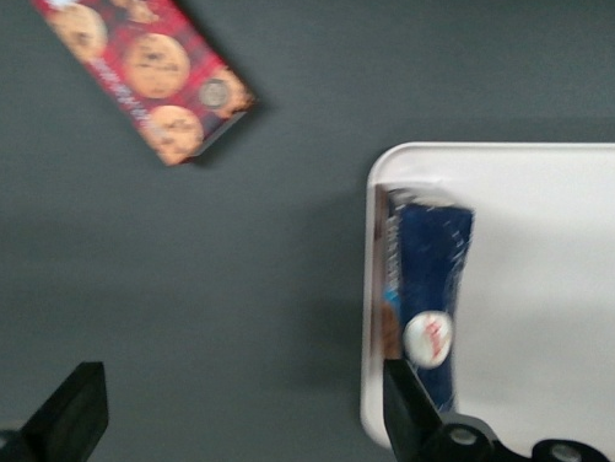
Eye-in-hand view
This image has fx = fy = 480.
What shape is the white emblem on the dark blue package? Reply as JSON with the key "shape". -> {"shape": "round"}
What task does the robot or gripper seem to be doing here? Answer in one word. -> Sorting
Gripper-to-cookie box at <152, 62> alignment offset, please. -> 7.8 centimetres left, 12.8 centimetres up
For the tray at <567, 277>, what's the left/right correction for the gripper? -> 23.9 centimetres right
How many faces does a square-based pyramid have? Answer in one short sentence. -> A square-based pyramid has five faces.
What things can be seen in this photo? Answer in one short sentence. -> A red box with cookies pictured on it, a dark blue package, a white tray, and black gripper fingers are visible on a dark grey surface.
